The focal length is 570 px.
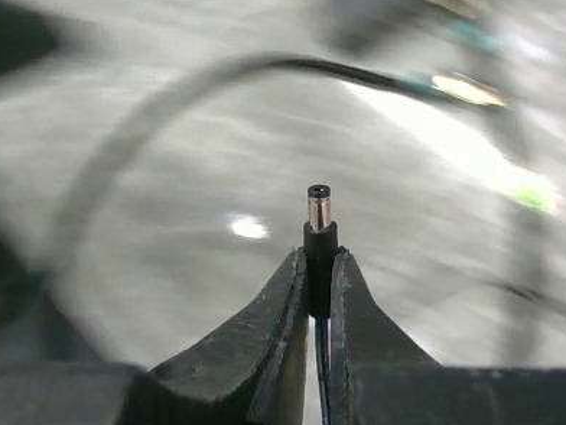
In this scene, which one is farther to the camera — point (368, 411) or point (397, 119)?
point (397, 119)

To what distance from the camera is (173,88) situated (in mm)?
383

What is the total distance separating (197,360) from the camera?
0.263ft

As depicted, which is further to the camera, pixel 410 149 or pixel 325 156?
pixel 325 156

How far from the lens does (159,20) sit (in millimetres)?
400

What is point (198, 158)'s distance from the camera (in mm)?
364

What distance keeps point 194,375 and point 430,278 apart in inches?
8.97

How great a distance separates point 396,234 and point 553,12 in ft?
0.462

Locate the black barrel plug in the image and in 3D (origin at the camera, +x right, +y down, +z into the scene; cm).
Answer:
(319, 221), at (0.9, 0.2, 13.4)

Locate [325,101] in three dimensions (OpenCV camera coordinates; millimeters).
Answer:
(25, -64, 329)

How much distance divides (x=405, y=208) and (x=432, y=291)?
4.5 cm

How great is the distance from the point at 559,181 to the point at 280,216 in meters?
0.152

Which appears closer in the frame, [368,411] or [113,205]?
[368,411]

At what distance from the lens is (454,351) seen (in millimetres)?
273

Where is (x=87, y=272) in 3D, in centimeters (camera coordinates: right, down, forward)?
(-12.8, 3.9, 39.1)

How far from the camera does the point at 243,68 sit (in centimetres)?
36.0

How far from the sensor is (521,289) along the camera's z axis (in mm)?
263

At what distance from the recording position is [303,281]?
120 millimetres
